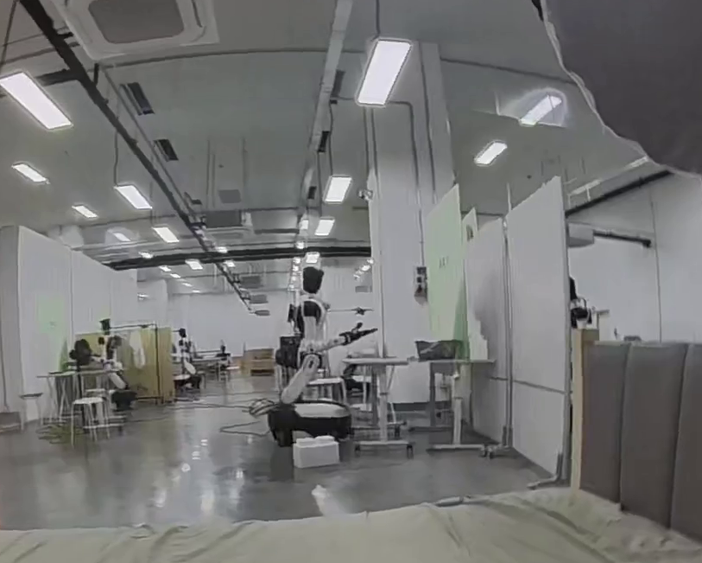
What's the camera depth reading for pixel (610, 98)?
104 centimetres
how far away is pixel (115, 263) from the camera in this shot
700 centimetres
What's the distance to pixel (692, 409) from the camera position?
72 centimetres
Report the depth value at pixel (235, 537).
81 centimetres
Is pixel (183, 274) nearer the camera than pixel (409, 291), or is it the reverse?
pixel (409, 291)
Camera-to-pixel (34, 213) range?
686 centimetres
